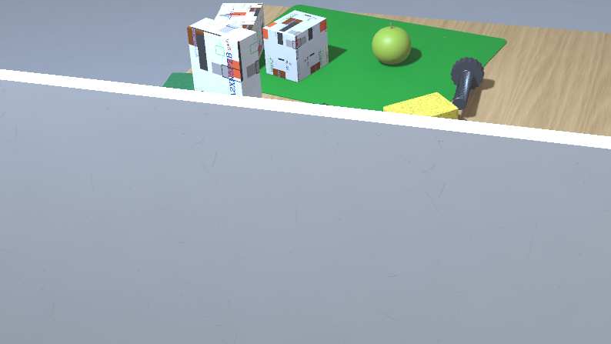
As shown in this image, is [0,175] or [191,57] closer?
[0,175]

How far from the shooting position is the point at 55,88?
3.379 ft

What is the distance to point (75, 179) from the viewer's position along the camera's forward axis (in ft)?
3.546

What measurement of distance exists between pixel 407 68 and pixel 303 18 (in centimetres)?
17.9

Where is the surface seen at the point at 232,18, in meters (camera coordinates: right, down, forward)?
(-0.116, -0.244, 1.730)

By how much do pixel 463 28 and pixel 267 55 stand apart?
0.351 metres

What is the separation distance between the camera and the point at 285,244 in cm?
103.3

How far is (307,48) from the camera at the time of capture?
167.2 cm

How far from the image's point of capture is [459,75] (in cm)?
161.5

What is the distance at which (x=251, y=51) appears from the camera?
1.432 meters

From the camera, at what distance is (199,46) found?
145.5 cm

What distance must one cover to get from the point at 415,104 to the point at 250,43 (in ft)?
0.865

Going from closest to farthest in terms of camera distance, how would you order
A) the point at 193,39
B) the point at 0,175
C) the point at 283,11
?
the point at 0,175 → the point at 193,39 → the point at 283,11

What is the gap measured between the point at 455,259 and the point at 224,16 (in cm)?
86.9

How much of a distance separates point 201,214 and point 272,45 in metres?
0.673

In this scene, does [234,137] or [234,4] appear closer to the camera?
[234,137]

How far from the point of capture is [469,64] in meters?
1.601

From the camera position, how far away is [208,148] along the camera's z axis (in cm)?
100.5

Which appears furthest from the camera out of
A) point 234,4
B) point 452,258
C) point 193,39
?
point 234,4

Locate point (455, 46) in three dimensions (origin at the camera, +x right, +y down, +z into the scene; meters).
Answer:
(0.242, -0.202, 1.757)

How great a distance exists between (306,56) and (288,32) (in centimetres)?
5.1

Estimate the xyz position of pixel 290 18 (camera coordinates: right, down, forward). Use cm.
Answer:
(-2.3, -23.8, 169.5)

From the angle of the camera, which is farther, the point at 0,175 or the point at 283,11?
the point at 283,11
